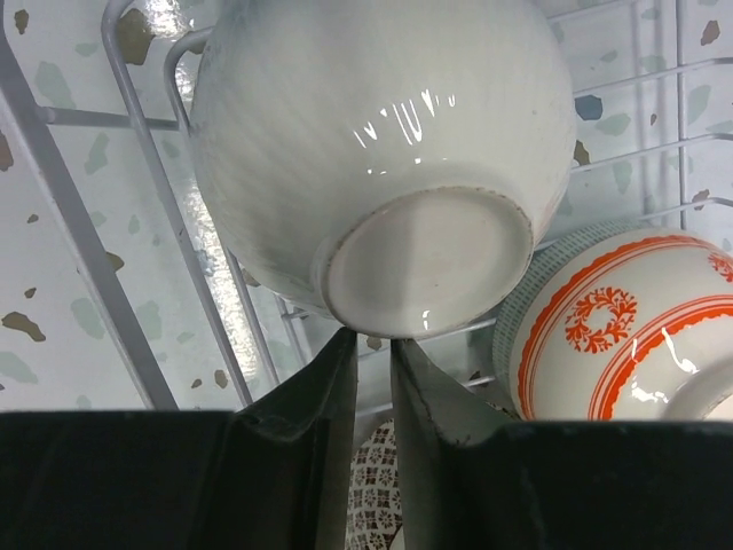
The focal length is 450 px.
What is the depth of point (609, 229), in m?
0.188
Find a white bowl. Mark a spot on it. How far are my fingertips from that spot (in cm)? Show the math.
Where the fingertips would meet: pixel (371, 336), depth ≈ 14.9 cm
White bowl: pixel (383, 143), depth ≈ 9.5 cm
Ahead = object depth − fingertip depth = 9.5 − 14.9 = -5.4 cm
Right of the fingertips ≈ 0.3 cm
Down from the fingertips ≈ -4.7 cm
Total distance = √(ahead² + right² + down²) = √((-5.4)² + 0.3² + (-4.7)²) = 7.2 cm
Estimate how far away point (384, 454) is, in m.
0.201
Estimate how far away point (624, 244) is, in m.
0.173
